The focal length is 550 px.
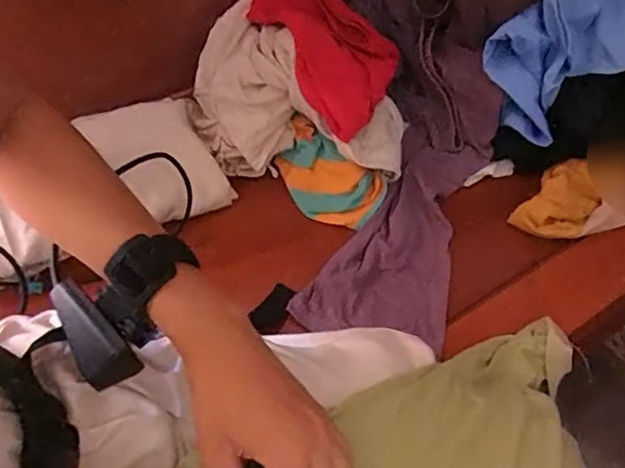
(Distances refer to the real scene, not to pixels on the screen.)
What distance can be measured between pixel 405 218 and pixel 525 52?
22.3cm

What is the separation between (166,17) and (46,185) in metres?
0.39

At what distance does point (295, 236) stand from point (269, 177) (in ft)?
0.32

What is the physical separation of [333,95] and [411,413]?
357 mm

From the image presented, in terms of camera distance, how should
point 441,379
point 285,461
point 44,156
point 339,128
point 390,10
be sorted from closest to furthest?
point 285,461, point 44,156, point 441,379, point 339,128, point 390,10

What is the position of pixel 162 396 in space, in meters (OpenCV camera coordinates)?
(-0.098, 0.108, 0.386)

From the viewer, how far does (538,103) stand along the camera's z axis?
22.75 inches

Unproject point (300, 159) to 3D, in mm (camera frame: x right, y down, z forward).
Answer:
(-11, -90, 666)

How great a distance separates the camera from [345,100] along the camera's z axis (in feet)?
1.97

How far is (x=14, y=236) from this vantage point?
22.65 inches

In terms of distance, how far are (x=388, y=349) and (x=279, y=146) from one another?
30.7 centimetres

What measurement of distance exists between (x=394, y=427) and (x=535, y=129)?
0.39 meters

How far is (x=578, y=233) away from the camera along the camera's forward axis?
1.938 ft

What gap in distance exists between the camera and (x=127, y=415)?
0.37 m

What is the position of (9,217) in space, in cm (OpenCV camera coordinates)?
(-28.7, -1.7, 57.2)

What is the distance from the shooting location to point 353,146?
59.9 cm

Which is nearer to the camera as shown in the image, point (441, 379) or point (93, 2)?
point (441, 379)

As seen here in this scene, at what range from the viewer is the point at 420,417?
15.00 inches

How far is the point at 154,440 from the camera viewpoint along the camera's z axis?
366 mm

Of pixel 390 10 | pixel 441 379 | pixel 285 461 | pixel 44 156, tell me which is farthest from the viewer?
pixel 390 10

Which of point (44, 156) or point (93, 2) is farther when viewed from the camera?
point (93, 2)

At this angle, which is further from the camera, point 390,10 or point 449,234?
point 390,10

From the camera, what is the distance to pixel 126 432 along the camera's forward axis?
36.5 cm
